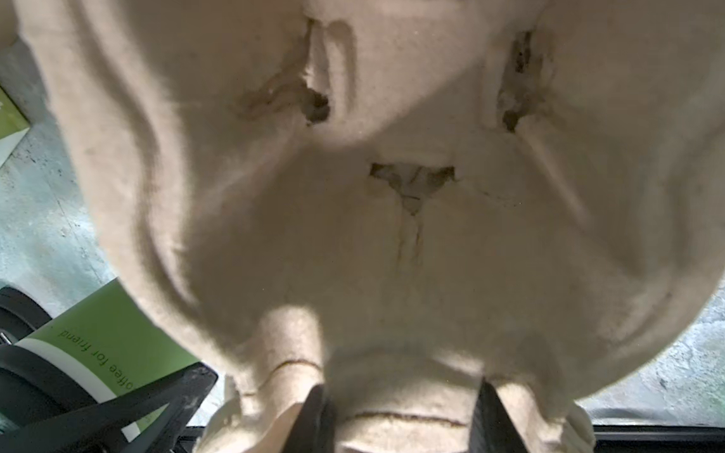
- Nearer to camera: the spot at [553, 447], or the spot at [6, 227]? Answer in a sentence.
- The spot at [553, 447] is nearer.
- From this vantage point, how far off is the spot at [193, 192] (cm)? Tell me briefly.
- 8cm from the camera.
- When you look at this picture and think about how far things are from the camera, which would you say is nearer, the spot at [192, 243] or the spot at [61, 178]? Answer in a sentence.
- The spot at [192, 243] is the nearer one.
- More than 85cm between the camera and the spot at [2, 216]?
- No
- Along the viewing direction, how far away is the spot at [653, 342] (cm)? Answer in a sentence.
- I'd say 8cm.
